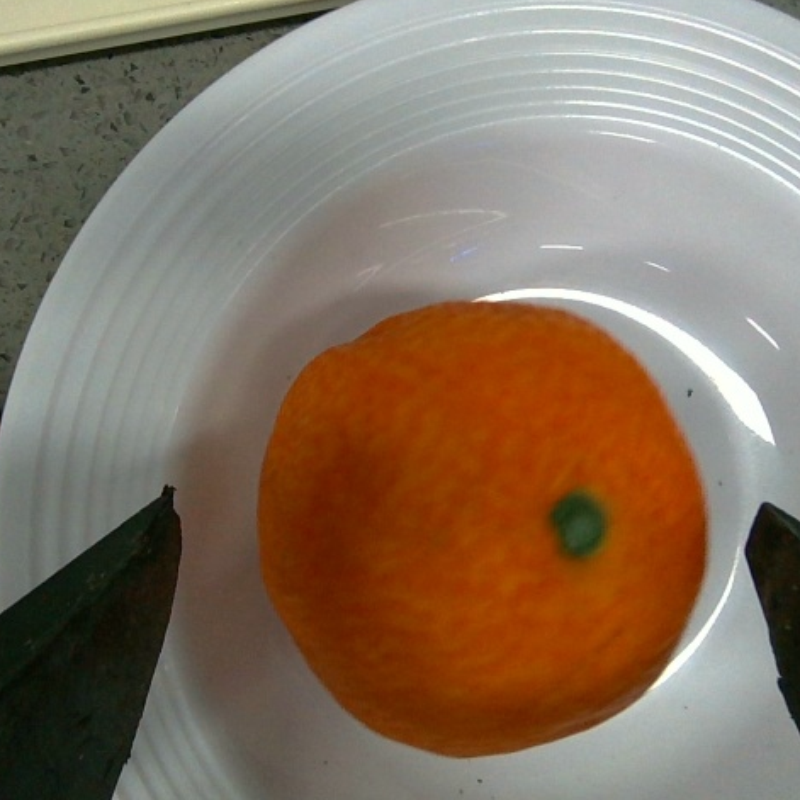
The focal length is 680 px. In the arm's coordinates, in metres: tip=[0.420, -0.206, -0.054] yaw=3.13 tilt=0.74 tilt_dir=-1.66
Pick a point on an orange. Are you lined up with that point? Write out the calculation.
Orange: at (479, 525)
Spot straight below the gripper: (463, 525)
Offset right in the image ≈ -0.002 m
Offset up in the image ≈ -0.001 m
Image right, in the arm's axes = (cos(yaw), sin(yaw)) = (cos(3.13), sin(3.13)) = (-1.000, 0.012)
Image up, in the arm's axes = (-sin(yaw), cos(yaw)) = (-0.012, -1.000)
Move = offset right × image right + offset up × image up = -0.002 × (-1.000, 0.012) + (-0.001) × (-0.012, -1.000) = (0.002, 0.001) m
Goal = tip + move = (0.420, -0.206) + (0.002, 0.001) = (0.422, -0.205) m
Length of the move = √(0.002² + 0.001²) = 0.002 m
Lined up (within 0.02 m)? 0.002 < 0.02, so yes
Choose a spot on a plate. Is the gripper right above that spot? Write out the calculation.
Plate: at (360, 206)
Spot straight below the gripper: (463, 525)
Offset right in the image ≈ -0.017 m
Offset up in the image ≈ 0.062 m
Image right, in the arm's axes = (cos(yaw), sin(yaw)) = (cos(3.13), sin(3.13)) = (-1.000, 0.012)
Image up, in the arm's axes = (-sin(yaw), cos(yaw)) = (-0.012, -1.000)
Move = offset right × image right + offset up × image up = -0.017 × (-1.000, 0.012) + 0.062 × (-0.012, -1.000) = (0.016, -0.062) m
Goal = tip + move = (0.420, -0.206) + (0.016, -0.062) = (0.436, -0.268) m
Length of the move = √(0.016² + (-0.062)²) = 0.064 m
Lined up (within 0.02 m)? 0.064 ≥ 0.02, so no
